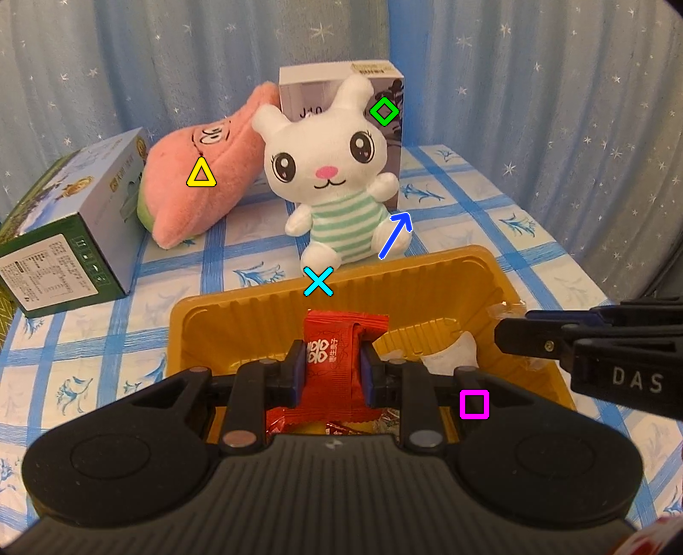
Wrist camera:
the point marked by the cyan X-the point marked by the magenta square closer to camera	The point marked by the magenta square.
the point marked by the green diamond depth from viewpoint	319 millimeters.
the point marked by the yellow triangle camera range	336 millimeters.
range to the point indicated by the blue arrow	411 millimeters.
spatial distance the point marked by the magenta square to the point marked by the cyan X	180 millimeters.
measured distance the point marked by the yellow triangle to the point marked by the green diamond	219 millimeters.
